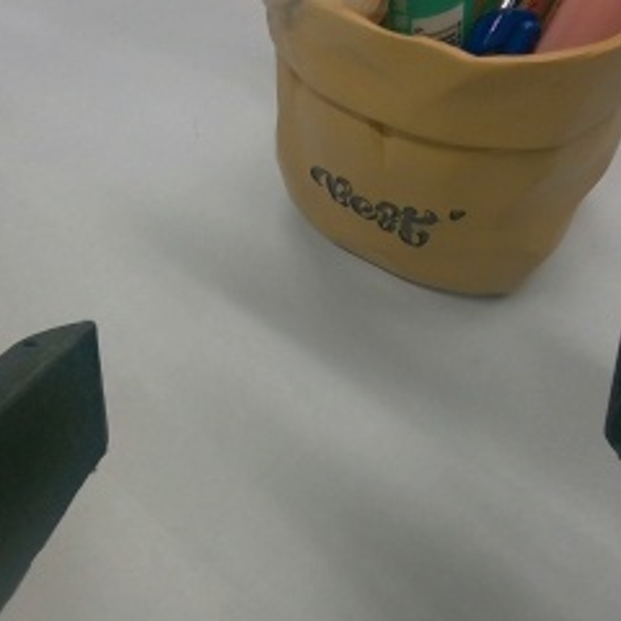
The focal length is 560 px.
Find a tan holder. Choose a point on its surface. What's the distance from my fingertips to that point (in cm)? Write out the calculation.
Where the fingertips would meet: pixel (346, 352), depth ≈ 11.2 cm
Tan holder: pixel (446, 148), depth ≈ 10.2 cm
Forward = object depth - fingertip depth = 10.2 - 11.2 = -1.0 cm
Right of the fingertips ≈ 1.8 cm
Down from the fingertips ≈ -3.8 cm
Straight-line distance = √(forward² + right² + down²) = √((-1.0)² + 1.8² + (-3.8)²) = 4.3 cm
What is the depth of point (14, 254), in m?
0.181
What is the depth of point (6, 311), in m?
0.172
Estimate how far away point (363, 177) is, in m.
0.120
